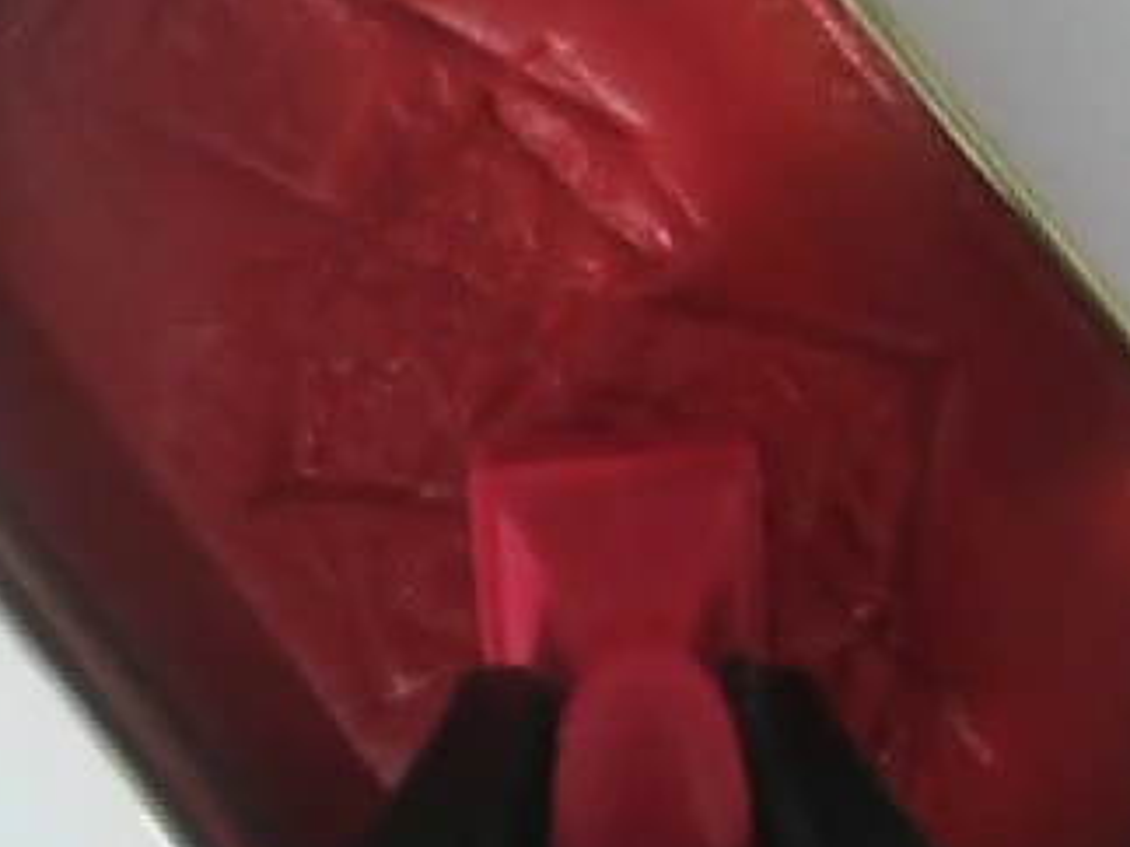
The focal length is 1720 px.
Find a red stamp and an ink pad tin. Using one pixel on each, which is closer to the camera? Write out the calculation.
Red stamp: pixel (617, 551), depth: about 11.3 cm
Ink pad tin: pixel (201, 204), depth: about 15.9 cm
Depths: 11.3 < 15.9
Answer: red stamp
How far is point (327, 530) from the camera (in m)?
0.16
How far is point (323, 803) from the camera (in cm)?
16.3
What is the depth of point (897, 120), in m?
0.16
